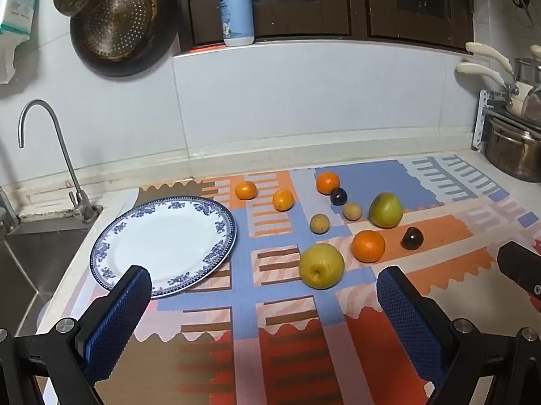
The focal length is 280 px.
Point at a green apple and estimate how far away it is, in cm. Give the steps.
Location: (320, 262)
Endpoints: (301, 278), (341, 254)
Span in pixels = √((341 - 301)² + (278 - 254)²) = 47 px
Actual span ≈ 4.7 cm
Distance = focal length · actual span / span in pixels = 280 · 4.7 / 47 = 28.0 cm
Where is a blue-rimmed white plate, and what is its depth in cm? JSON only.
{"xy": [181, 238], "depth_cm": 37.1}
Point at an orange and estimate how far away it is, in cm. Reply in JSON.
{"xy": [367, 244], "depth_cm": 29.3}
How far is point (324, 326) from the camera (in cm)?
23.7
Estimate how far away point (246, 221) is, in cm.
40.4
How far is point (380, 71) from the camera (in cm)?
48.6
